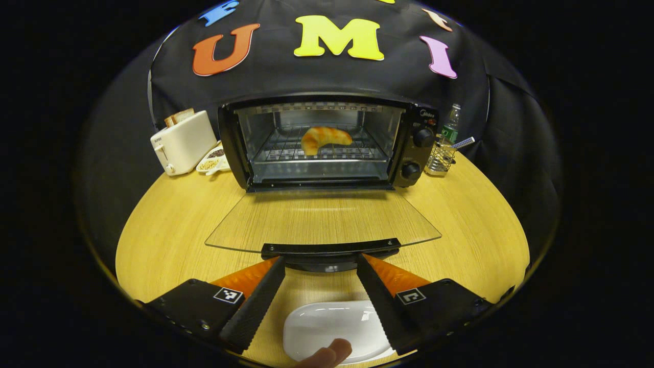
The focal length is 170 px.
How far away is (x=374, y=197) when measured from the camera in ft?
0.923

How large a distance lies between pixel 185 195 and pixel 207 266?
21.4cm

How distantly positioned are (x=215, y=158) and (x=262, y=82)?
0.336 m

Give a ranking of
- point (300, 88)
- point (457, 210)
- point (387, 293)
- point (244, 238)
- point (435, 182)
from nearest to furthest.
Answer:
1. point (387, 293)
2. point (244, 238)
3. point (457, 210)
4. point (435, 182)
5. point (300, 88)

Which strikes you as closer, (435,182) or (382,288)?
(382,288)

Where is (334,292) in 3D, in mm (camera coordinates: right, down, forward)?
(11, 139, 152)

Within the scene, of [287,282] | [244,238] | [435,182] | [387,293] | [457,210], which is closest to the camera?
[387,293]

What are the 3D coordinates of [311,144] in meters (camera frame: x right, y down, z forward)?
(-0.023, -0.085, 0.277)

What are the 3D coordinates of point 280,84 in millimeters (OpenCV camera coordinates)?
(-151, -396, 438)

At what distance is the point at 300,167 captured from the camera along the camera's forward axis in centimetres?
27.9

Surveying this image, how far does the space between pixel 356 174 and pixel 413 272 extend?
204 millimetres

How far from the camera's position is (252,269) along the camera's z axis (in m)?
0.107

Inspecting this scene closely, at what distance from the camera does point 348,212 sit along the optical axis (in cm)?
25.5

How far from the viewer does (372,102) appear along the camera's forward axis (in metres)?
0.179

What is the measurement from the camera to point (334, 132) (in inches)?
10.94

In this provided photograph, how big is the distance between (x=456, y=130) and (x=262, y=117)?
0.541m

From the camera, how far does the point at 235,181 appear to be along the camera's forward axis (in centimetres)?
31.5

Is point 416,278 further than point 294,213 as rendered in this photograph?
No

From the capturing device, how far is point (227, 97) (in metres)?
0.431

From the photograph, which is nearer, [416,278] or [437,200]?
[416,278]

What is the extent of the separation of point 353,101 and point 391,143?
0.104 metres

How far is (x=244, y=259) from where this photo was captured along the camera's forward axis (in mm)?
180

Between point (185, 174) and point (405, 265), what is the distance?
0.548m
